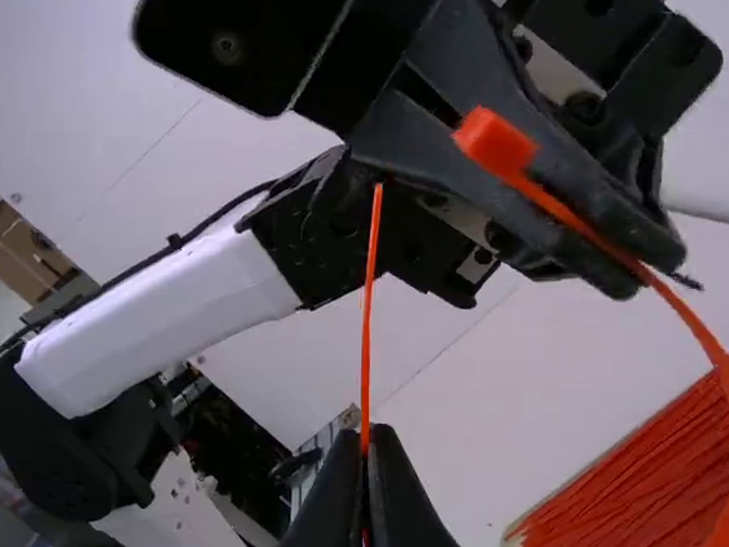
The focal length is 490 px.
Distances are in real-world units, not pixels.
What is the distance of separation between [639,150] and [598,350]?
0.615 meters

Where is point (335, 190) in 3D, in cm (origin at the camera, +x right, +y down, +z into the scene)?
(-0.8, -2.4, 14.2)

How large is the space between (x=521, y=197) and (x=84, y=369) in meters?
0.290

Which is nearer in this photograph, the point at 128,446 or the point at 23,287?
the point at 128,446

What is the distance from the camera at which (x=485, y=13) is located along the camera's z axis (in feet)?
0.329

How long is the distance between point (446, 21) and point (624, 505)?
515mm

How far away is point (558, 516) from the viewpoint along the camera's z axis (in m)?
0.510

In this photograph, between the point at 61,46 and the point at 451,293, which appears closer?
the point at 451,293

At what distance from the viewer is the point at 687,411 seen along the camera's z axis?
1.617ft

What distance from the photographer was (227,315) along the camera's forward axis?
0.845 ft

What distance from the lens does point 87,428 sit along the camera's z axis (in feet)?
1.014

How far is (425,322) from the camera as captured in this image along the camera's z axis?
0.897 m

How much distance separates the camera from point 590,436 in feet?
1.847

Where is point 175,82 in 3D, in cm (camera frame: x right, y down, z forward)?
(-29.1, -29.3, 74.6)

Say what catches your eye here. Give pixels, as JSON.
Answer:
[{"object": "strap", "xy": [368, 308]}]

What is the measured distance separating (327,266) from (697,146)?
627 millimetres

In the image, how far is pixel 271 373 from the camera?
900 millimetres

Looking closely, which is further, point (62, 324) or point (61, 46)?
point (61, 46)
